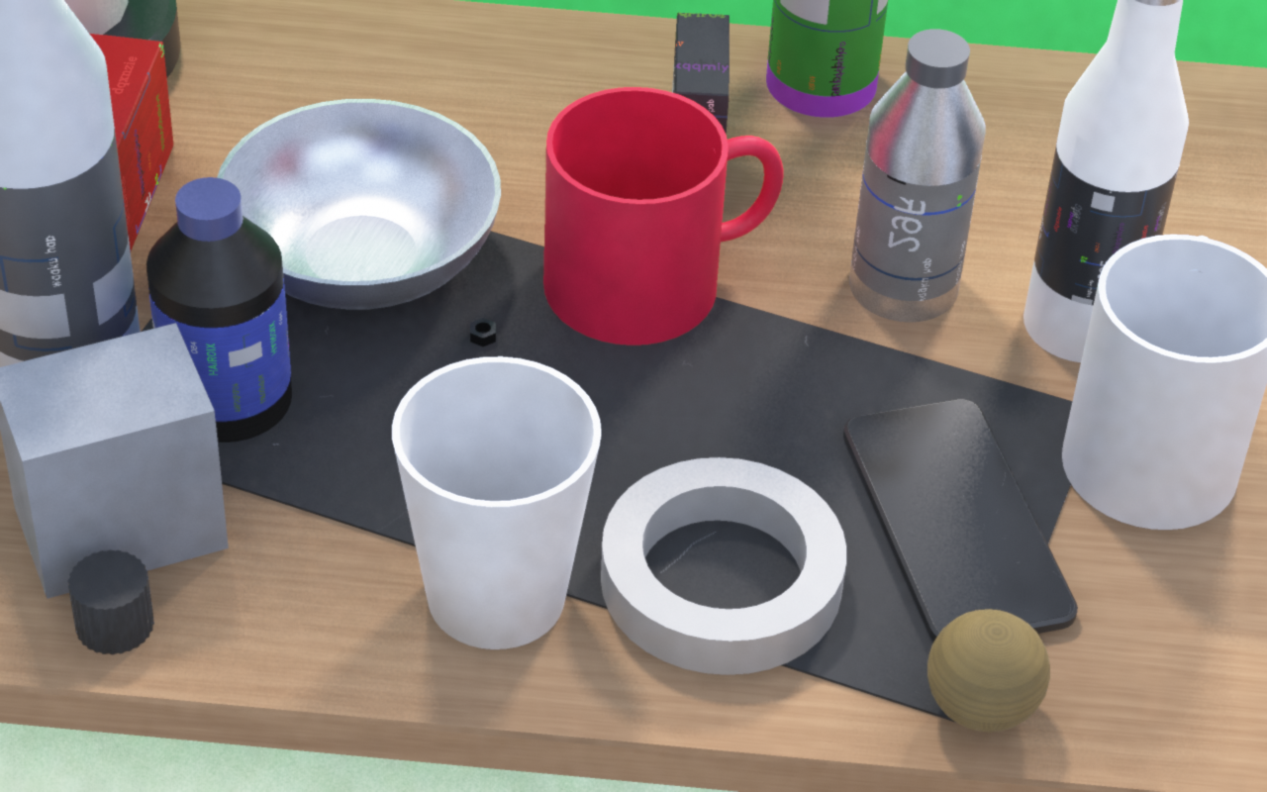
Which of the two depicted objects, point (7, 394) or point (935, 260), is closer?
point (7, 394)

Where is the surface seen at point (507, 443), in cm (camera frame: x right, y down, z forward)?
(-5.7, 2.1, 122.2)

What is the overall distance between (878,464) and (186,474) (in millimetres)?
332

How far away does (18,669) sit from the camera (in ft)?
3.95

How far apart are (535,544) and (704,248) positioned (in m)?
0.24

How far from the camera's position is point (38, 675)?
3.943ft

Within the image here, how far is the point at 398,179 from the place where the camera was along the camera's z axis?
142.8 cm

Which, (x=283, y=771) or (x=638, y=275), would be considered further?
(x=283, y=771)

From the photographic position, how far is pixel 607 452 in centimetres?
131.0

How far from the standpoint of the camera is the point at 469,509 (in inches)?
44.72

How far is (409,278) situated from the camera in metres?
1.32

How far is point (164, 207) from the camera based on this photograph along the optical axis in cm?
142.8

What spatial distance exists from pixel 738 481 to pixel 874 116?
7.91 inches

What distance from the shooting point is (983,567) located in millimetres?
1255

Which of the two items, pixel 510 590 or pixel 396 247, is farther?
pixel 396 247

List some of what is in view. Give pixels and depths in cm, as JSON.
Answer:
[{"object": "block", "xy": [113, 454], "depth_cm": 118.6}]

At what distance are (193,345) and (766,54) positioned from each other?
17.08 inches

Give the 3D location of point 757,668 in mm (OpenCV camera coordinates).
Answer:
(56, 123, 1215)
